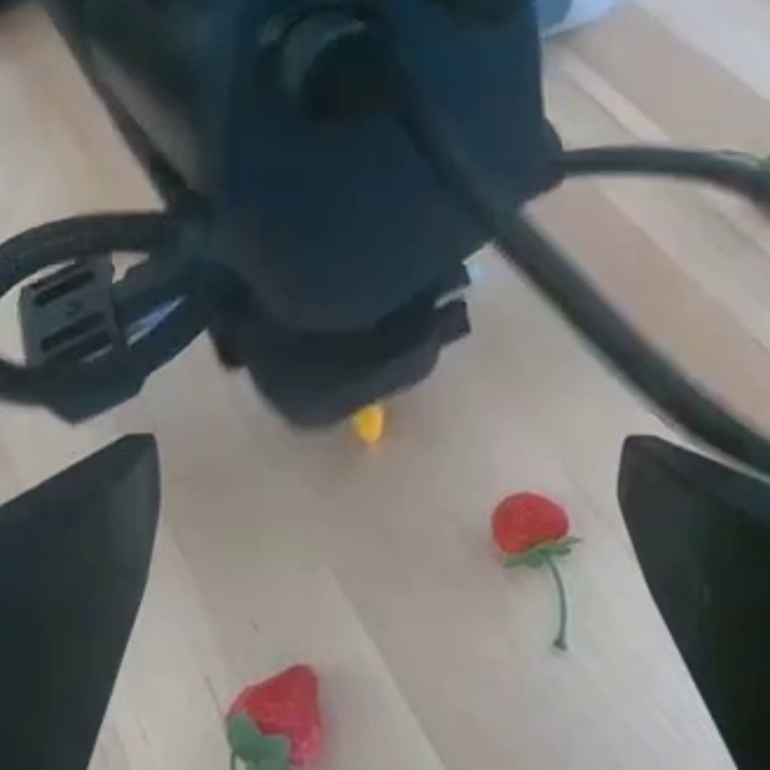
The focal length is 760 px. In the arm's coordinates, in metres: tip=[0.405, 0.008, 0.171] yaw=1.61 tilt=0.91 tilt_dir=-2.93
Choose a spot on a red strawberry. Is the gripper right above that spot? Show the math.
Red strawberry: at (277, 707)
Going straight down, the gripper lands at: (479, 659)
Error right in the picture: about -0.063 m
Error up in the picture: about -0.017 m
Picture right, in the arm's axes = (cos(yaw), sin(yaw)) = (cos(1.61), sin(1.61)) = (-0.039, 0.999)
Picture up, in the arm's axes = (-sin(yaw), cos(yaw)) = (-0.999, -0.039)
Move = error right * picture right + error up * picture up = -0.063 * (-0.039, 0.999) + (-0.017) * (-0.999, -0.039) = (0.019, -0.062) m
Goal = tip + move = (0.405, 0.008) + (0.019, -0.062) = (0.424, -0.054) m
Length of the move = sqrt(0.019^2 + (-0.062)^2) = 0.065 m
Lined up (within 0.02 m)? 0.065 >= 0.02, so no
